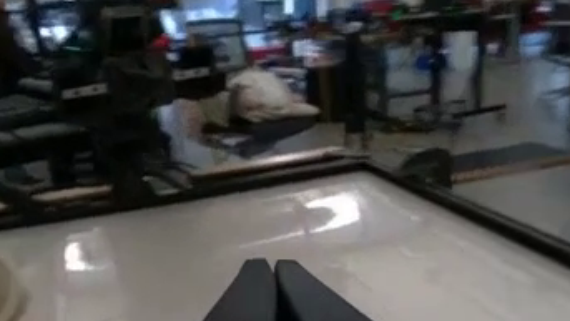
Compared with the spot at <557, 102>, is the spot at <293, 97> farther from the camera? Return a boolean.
false
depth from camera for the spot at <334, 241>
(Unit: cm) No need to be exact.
61 centimeters, roughly.
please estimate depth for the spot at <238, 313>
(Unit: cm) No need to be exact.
Its depth is about 8 centimeters.
